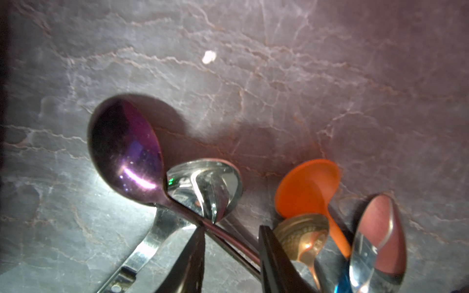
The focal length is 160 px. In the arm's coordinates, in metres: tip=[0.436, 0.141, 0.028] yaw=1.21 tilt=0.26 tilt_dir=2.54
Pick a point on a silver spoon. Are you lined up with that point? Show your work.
Silver spoon: at (203, 185)
Where the gripper would land: (231, 219)
Gap right in the picture ≈ -0.017 m
Gap up in the picture ≈ 0.028 m
Picture right, in the arm's axes = (cos(yaw), sin(yaw)) = (cos(1.21), sin(1.21)) = (0.353, 0.936)
Picture up, in the arm's axes = (-sin(yaw), cos(yaw)) = (-0.936, 0.353)
Move = gap right * picture right + gap up * picture up = -0.017 * (0.353, 0.936) + 0.028 * (-0.936, 0.353) = (-0.032, -0.006) m
Goal = tip + move = (0.436, 0.141) + (-0.032, -0.006) = (0.404, 0.135) m
Length of the move = sqrt((-0.032)^2 + (-0.006)^2) = 0.033 m
Lined up (within 0.02 m)? 0.033 >= 0.02, so no
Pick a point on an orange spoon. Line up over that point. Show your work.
Orange spoon: at (307, 185)
Where the gripper would land: (231, 219)
Gap right in the picture ≈ 0.046 m
Gap up in the picture ≈ 0.025 m
Picture right, in the arm's axes = (cos(yaw), sin(yaw)) = (cos(1.21), sin(1.21)) = (0.353, 0.936)
Picture up, in the arm's axes = (-sin(yaw), cos(yaw)) = (-0.936, 0.353)
Move = gap right * picture right + gap up * picture up = 0.046 * (0.353, 0.936) + 0.025 * (-0.936, 0.353) = (-0.007, 0.052) m
Goal = tip + move = (0.436, 0.141) + (-0.007, 0.052) = (0.429, 0.193) m
Length of the move = sqrt((-0.007)^2 + 0.052^2) = 0.052 m
Lined up to begin with (within 0.02 m)? 0.052 >= 0.02, so no
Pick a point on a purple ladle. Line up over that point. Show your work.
Purple ladle: at (124, 149)
Where the gripper would land: (231, 219)
Gap right in the picture ≈ -0.056 m
Gap up in the picture ≈ 0.048 m
Picture right, in the arm's axes = (cos(yaw), sin(yaw)) = (cos(1.21), sin(1.21)) = (0.353, 0.936)
Picture up, in the arm's axes = (-sin(yaw), cos(yaw)) = (-0.936, 0.353)
Move = gap right * picture right + gap up * picture up = -0.056 * (0.353, 0.936) + 0.048 * (-0.936, 0.353) = (-0.065, -0.035) m
Goal = tip + move = (0.436, 0.141) + (-0.065, -0.035) = (0.371, 0.106) m
Length of the move = sqrt((-0.065)^2 + (-0.035)^2) = 0.074 m
Lined up to begin with (within 0.02 m)? 0.074 >= 0.02, so no
